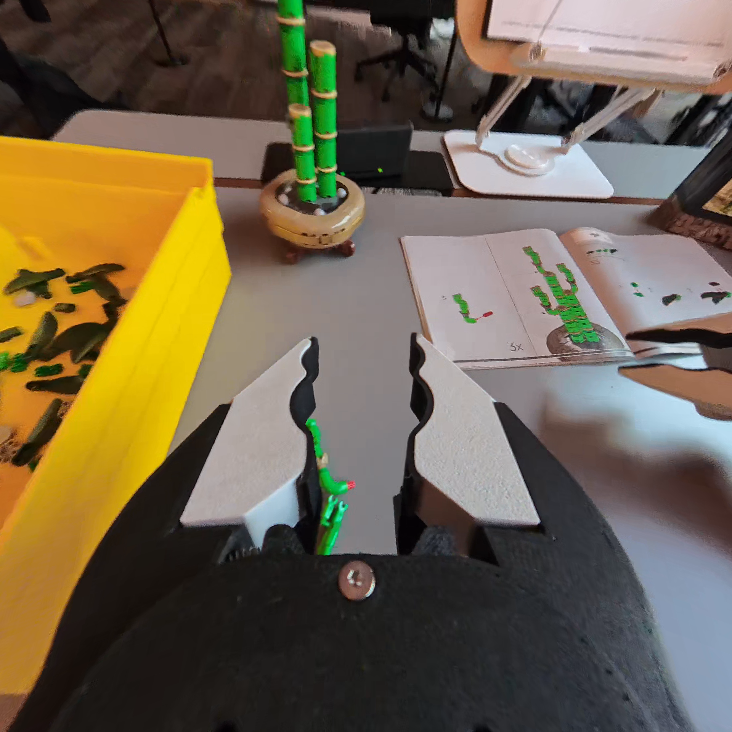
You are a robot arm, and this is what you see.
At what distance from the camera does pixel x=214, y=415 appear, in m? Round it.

0.09 m or so.

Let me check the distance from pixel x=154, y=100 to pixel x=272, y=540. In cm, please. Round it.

Somewhere around 286 cm.

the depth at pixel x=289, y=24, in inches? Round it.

Looks like 8 in.

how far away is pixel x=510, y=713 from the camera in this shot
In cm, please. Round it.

That's 4 cm.

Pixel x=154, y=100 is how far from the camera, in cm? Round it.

I'd say 194 cm.

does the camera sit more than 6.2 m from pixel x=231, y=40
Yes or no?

no

